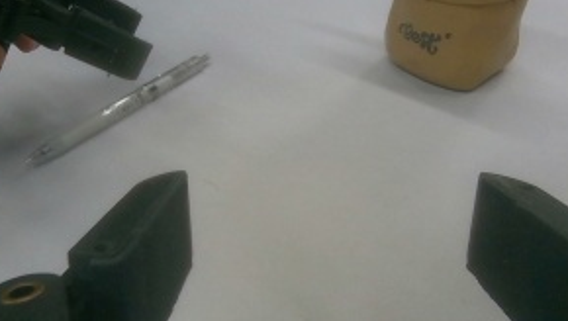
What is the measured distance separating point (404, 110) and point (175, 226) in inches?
8.23

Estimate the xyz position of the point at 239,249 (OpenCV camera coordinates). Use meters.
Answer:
(-0.021, 0.043, 0.203)

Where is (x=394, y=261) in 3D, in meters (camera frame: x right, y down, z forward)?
(0.049, 0.045, 0.188)

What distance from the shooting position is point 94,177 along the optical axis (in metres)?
0.254

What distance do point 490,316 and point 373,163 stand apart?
98 mm

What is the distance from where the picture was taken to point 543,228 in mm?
75

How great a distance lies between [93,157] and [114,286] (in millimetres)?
224

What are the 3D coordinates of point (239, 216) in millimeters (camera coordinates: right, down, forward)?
(-22, 29, 218)

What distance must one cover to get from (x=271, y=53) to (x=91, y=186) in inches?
6.66

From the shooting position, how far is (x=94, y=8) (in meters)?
0.279

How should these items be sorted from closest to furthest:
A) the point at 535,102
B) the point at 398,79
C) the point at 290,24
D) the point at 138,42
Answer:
1. the point at 138,42
2. the point at 535,102
3. the point at 398,79
4. the point at 290,24

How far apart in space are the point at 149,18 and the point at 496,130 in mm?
327

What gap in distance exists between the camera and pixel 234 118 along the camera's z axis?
0.281m

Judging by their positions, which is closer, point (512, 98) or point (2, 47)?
point (2, 47)

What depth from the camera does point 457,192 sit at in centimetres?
21.3

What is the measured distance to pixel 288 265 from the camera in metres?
0.193

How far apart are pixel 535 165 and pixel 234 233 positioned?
16.1 centimetres

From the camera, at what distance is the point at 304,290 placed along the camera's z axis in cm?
18.3

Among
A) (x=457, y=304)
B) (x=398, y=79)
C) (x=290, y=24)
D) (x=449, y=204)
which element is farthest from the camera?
(x=290, y=24)

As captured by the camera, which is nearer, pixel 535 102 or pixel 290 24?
pixel 535 102

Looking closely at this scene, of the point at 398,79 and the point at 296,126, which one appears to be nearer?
the point at 296,126

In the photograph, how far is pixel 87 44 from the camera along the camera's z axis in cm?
22.2

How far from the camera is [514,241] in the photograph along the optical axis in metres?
0.083
